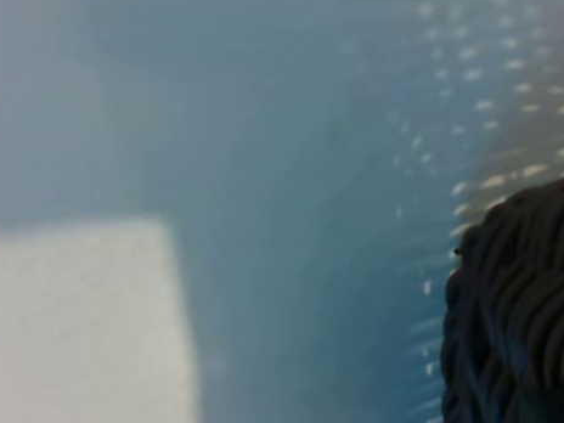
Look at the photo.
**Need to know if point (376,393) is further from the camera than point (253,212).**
Yes

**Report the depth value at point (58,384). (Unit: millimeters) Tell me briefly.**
About 124 millimetres.

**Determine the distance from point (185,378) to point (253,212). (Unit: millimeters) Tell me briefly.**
38 millimetres

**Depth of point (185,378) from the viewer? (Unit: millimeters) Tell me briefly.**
Looks like 133 millimetres.

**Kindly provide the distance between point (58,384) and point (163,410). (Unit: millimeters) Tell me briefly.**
It's about 22 millimetres.

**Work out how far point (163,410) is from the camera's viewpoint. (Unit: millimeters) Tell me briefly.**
It's 134 millimetres away.

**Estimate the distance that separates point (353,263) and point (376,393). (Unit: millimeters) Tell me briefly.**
About 38 millimetres.

